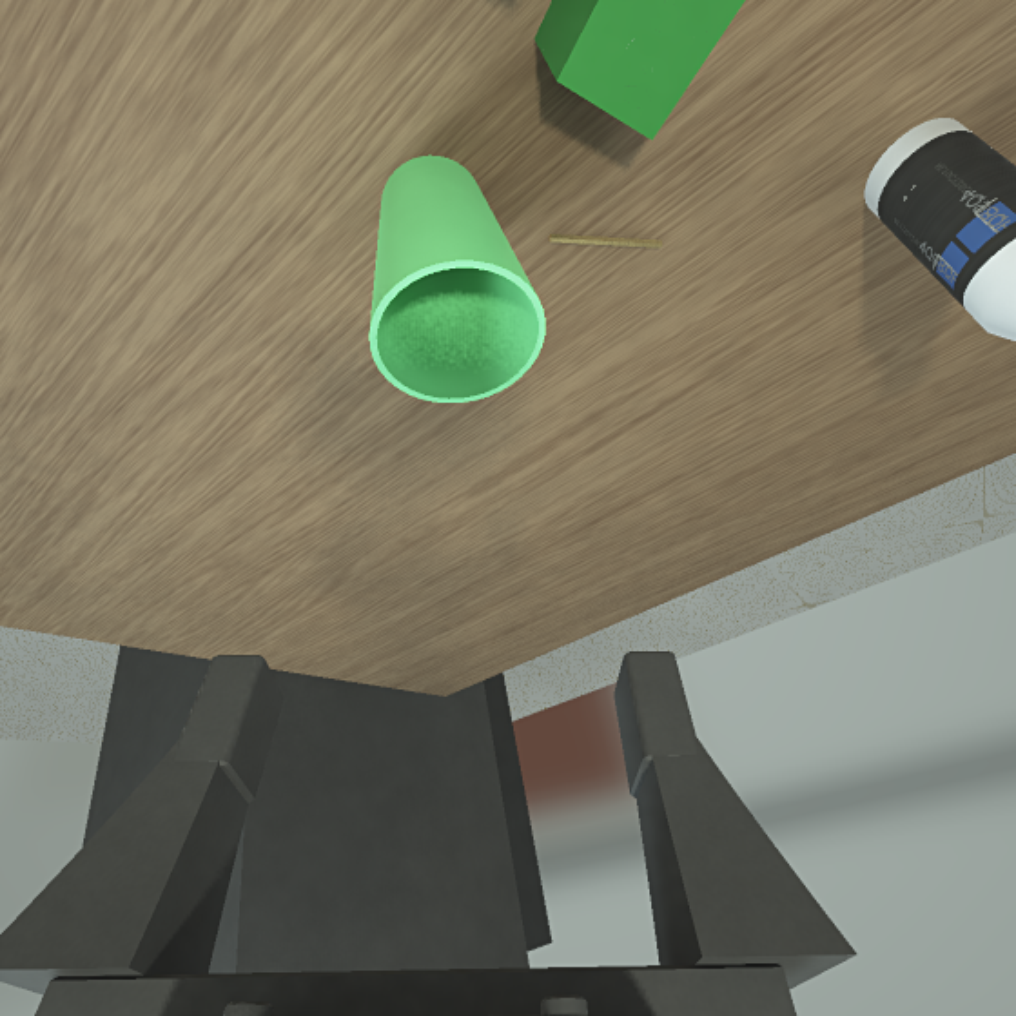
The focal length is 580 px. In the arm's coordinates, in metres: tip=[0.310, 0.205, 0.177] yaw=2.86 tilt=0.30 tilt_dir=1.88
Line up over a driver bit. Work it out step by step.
Driver bit: pixel (605, 240)
Going straight down, the gripper lands at: (372, 92)
Error right in the image: about 0.119 m
Error up in the image: about -0.079 m
Image right, in the arm's axes = (cos(yaw), sin(yaw)) = (cos(2.86), sin(2.86)) = (-0.961, 0.278)
Image up, in the arm's axes = (-sin(yaw), cos(yaw)) = (-0.278, -0.961)
Move = error right * image right + error up * image up = 0.119 * (-0.961, 0.278) + (-0.079) * (-0.278, -0.961) = (-0.092, 0.109) m
Target = tip + move = (0.310, 0.205) + (-0.092, 0.109) = (0.218, 0.314) m
Length of the move = sqrt((-0.092)^2 + 0.109^2) = 0.143 m
Already lined up (within 0.02 m)? 0.143 >= 0.02, so no
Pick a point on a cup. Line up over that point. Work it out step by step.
Cup: pixel (450, 309)
Going straight down, the gripper lands at: (372, 92)
Error right in the image: about 0.023 m
Error up in the image: about -0.082 m
Image right, in the arm's axes = (cos(yaw), sin(yaw)) = (cos(2.86), sin(2.86)) = (-0.961, 0.278)
Image up, in the arm's axes = (-sin(yaw), cos(yaw)) = (-0.278, -0.961)
Move = error right * image right + error up * image up = 0.023 * (-0.961, 0.278) + (-0.082) * (-0.278, -0.961) = (0.001, 0.085) m
Target = tip + move = (0.310, 0.205) + (0.001, 0.085) = (0.311, 0.290) m
Length of the move = sqrt(0.001^2 + 0.085^2) = 0.085 m
Already lined up (within 0.02 m)? 0.085 >= 0.02, so no
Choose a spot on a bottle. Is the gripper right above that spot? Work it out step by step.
Bottle: pixel (953, 214)
Going straight down, the gripper lands at: (372, 92)
Error right in the image: about 0.277 m
Error up in the image: about -0.044 m
Image right, in the arm's axes = (cos(yaw), sin(yaw)) = (cos(2.86), sin(2.86)) = (-0.961, 0.278)
Image up, in the arm's axes = (-sin(yaw), cos(yaw)) = (-0.278, -0.961)
Move = error right * image right + error up * image up = 0.277 * (-0.961, 0.278) + (-0.044) * (-0.278, -0.961) = (-0.254, 0.119) m
Target = tip + move = (0.310, 0.205) + (-0.254, 0.119) = (0.056, 0.324) m
Length of the move = sqrt((-0.254)^2 + 0.119^2) = 0.280 m
Lined up (within 0.02 m)? 0.280 >= 0.02, so no
